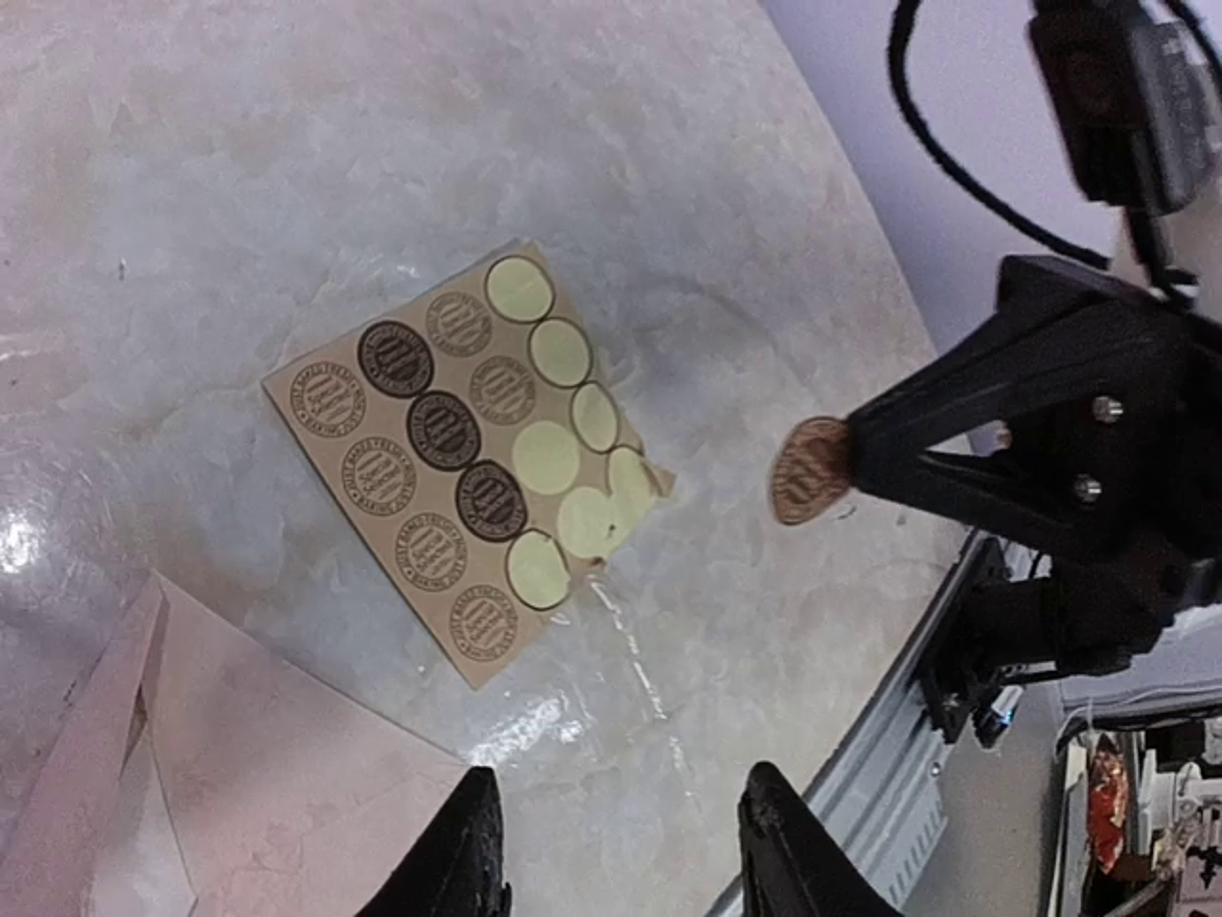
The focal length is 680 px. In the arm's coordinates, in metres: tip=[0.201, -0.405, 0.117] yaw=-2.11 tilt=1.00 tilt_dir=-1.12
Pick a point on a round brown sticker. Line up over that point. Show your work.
Round brown sticker: at (812, 472)
Spot straight below the gripper: (369, 736)
Gap right in the picture ≈ 0.051 m
Gap up in the picture ≈ 0.059 m
Picture right, in the arm's axes = (cos(yaw), sin(yaw)) = (cos(-2.11), sin(-2.11)) = (-0.513, -0.858)
Picture up, in the arm's axes = (-sin(yaw), cos(yaw)) = (0.858, -0.513)
Move = gap right · picture right + gap up · picture up = 0.051 · (-0.513, -0.858) + 0.059 · (0.858, -0.513) = (0.024, -0.074) m
New position = tip + move = (0.201, -0.405) + (0.024, -0.074) = (0.225, -0.479) m
Length of the move = √(0.024² + (-0.074)²) = 0.078 m
Lined up to begin with (within 0.02 m)? 0.078 ≥ 0.02, so no
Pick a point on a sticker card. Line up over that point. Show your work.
Sticker card: at (468, 461)
Spot straight below the gripper: (369, 736)
Gap right in the picture ≈ 0.030 m
Gap up in the picture ≈ 0.089 m
Picture right, in the arm's axes = (cos(yaw), sin(yaw)) = (cos(-2.11), sin(-2.11)) = (-0.513, -0.858)
Picture up, in the arm's axes = (-sin(yaw), cos(yaw)) = (0.858, -0.513)
Move = gap right · picture right + gap up · picture up = 0.030 · (-0.513, -0.858) + 0.089 · (0.858, -0.513) = (0.061, -0.071) m
New position = tip + move = (0.201, -0.405) + (0.061, -0.071) = (0.262, -0.476) m
Length of the move = √(0.061² + (-0.071)²) = 0.094 m
Lined up to begin with (within 0.02 m)? 0.094 ≥ 0.02, so no
